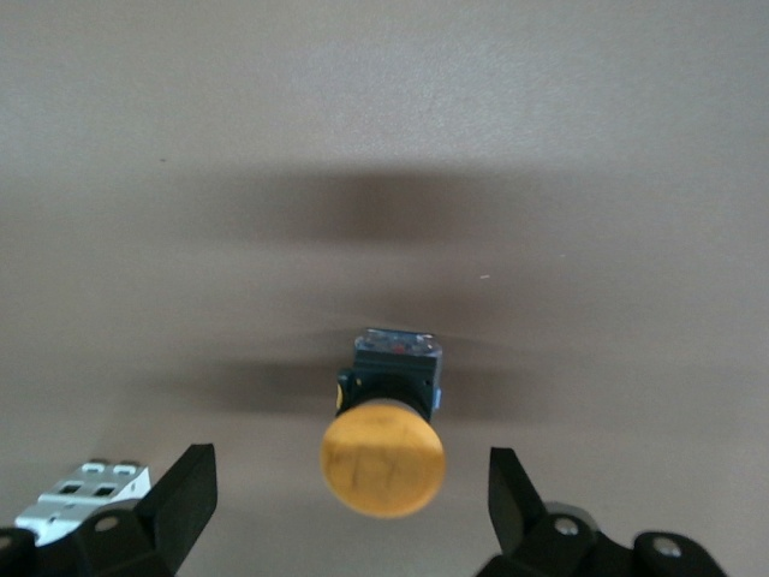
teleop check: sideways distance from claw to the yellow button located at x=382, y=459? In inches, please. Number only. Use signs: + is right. 0.4
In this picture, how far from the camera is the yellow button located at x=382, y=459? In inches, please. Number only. 5.4
